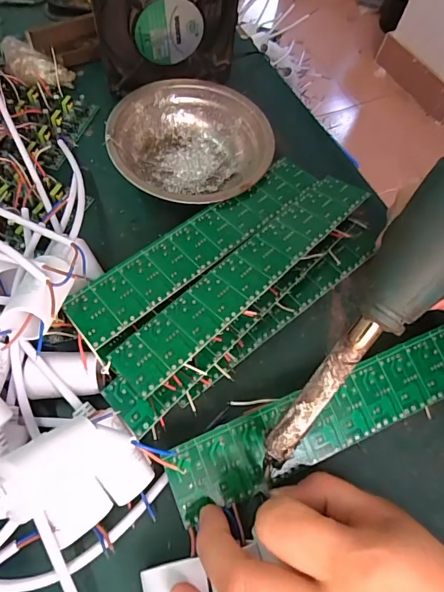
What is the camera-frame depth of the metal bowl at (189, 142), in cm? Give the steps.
Opposite edges: (105, 141), (275, 141)
True size parallel to the image plane ≈ 13.9 cm
Size in the image = 275 - 105 = 170 px
Focal length ≈ 410 px
Depth = focal length * true size / size in the image = 410 * 13.9 / 170 = 33.5 cm
